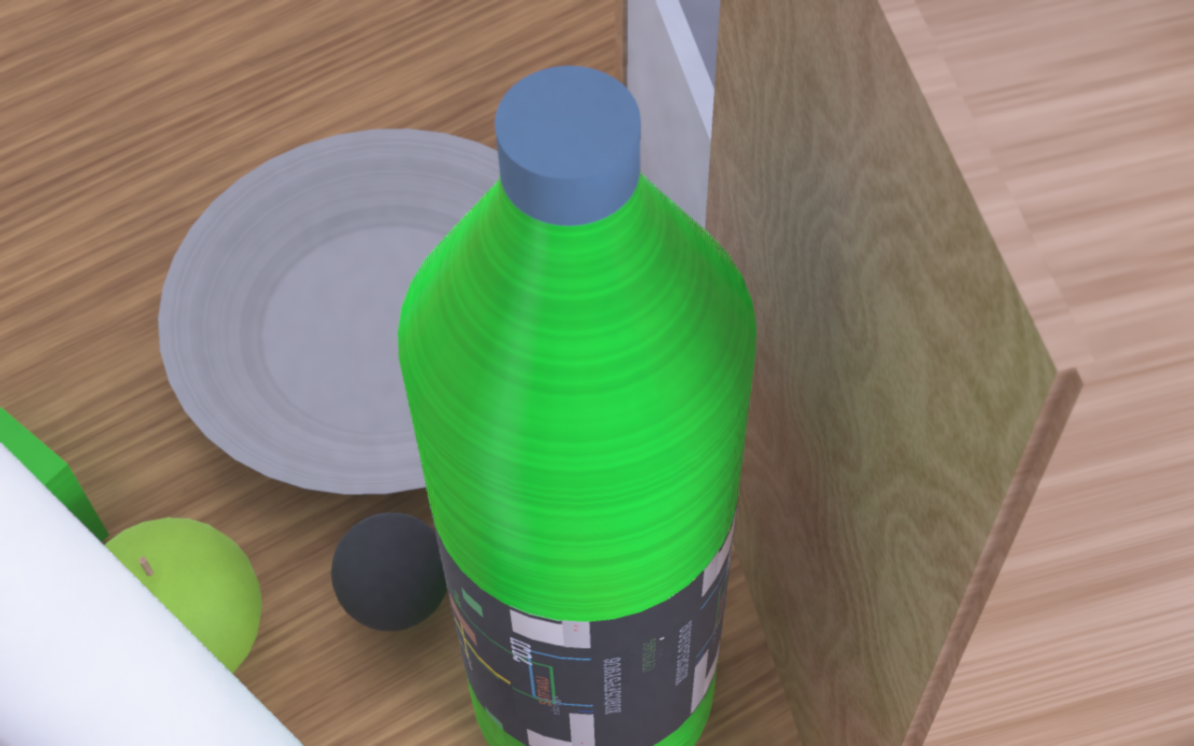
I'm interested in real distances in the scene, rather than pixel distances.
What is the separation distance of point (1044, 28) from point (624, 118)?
0.282 feet

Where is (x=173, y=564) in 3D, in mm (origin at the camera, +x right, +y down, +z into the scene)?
(-144, 65, 576)

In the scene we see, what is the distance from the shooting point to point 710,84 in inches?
23.26

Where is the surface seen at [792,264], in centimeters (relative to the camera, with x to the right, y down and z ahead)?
(5.3, -2.9, 45.8)

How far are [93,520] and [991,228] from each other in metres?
0.420

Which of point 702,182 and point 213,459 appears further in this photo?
point 213,459

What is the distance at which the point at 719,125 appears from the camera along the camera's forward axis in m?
0.504

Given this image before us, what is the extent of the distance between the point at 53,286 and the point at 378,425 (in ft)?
0.516

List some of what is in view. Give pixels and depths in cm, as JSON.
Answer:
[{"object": "ball", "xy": [389, 572], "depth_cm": 59.2}]

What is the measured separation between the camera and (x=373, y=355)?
2.239 feet

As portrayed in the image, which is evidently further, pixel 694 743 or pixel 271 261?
pixel 271 261

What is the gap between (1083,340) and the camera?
300 millimetres

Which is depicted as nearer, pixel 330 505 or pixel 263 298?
pixel 330 505

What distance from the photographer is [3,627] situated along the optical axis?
0.290 metres

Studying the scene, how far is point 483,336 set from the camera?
1.248 ft

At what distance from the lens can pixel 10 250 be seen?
2.353 feet

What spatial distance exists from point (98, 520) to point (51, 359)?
0.088 m

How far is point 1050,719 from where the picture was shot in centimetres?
46.7
